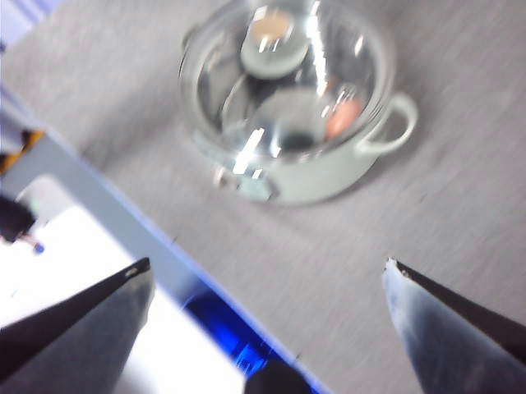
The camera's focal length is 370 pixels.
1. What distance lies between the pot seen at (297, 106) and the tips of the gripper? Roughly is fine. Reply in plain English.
Right now, the pot seen at (297, 106) is 43 cm from the gripper tips.
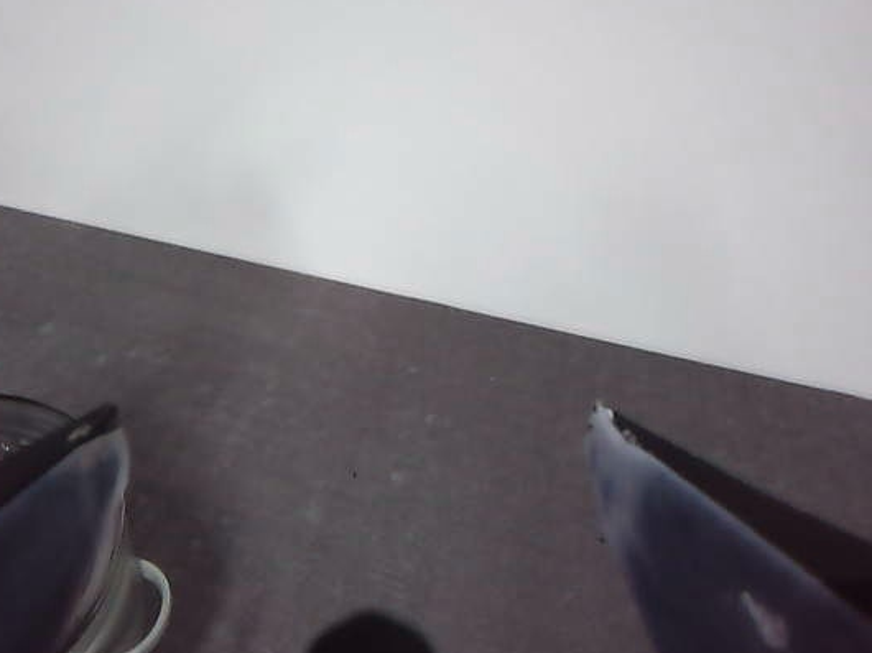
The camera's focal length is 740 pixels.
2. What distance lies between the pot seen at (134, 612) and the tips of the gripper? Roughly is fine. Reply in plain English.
Right now, the pot seen at (134, 612) is 39 cm from the gripper tips.
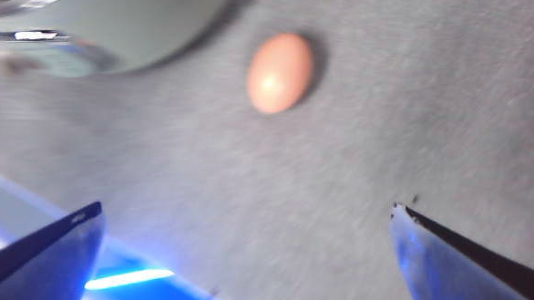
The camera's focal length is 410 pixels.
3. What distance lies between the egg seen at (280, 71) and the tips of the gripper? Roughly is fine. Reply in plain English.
Right now, the egg seen at (280, 71) is 17 cm from the gripper tips.
